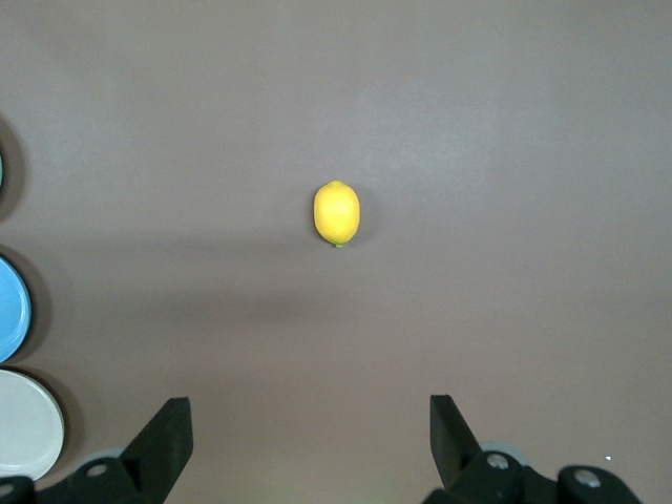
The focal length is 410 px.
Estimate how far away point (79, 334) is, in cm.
62.9
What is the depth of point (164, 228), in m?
0.598
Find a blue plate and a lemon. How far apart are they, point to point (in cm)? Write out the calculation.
Blue plate: at (15, 299), depth ≈ 61.1 cm
Lemon: at (337, 202), depth ≈ 53.8 cm
Difference across the image ≈ 50.9 cm
Depth difference = 61.1 − 53.8 = 7.3 cm
Total distance = √(difference across the image² + depth difference²) = √(50.9² + 7.3²) = 51.4 cm
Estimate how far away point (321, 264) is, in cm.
60.6
